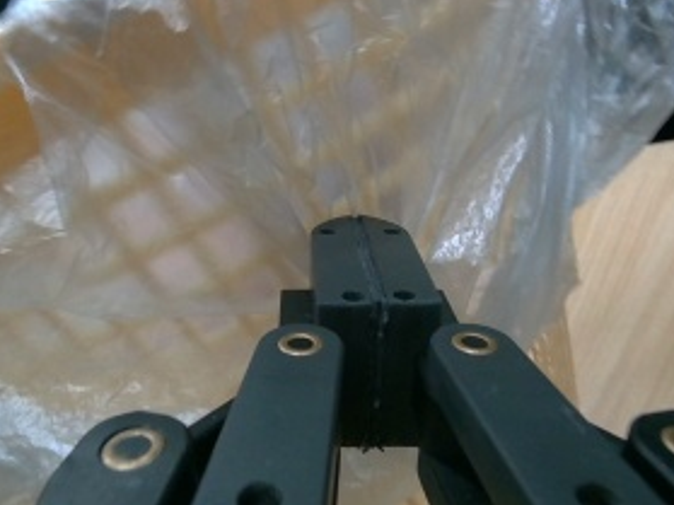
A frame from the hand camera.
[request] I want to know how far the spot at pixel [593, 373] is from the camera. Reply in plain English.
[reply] Its depth is about 31.4 cm.
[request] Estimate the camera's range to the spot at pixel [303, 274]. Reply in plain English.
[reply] About 16.0 cm.
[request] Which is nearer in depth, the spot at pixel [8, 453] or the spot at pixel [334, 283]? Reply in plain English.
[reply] The spot at pixel [334, 283] is in front.
